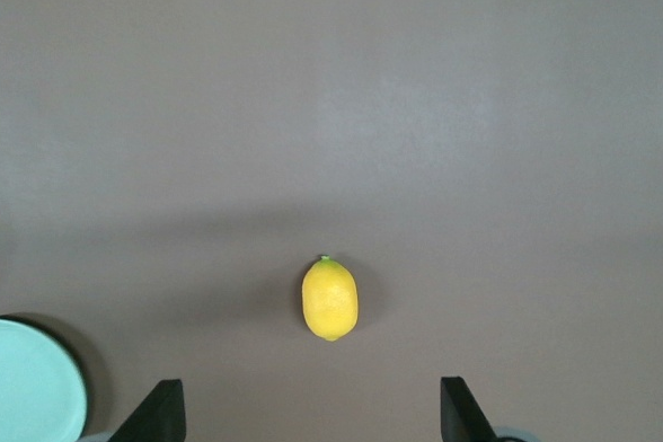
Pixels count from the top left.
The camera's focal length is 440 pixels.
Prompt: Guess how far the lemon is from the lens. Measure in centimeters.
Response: 46.4cm

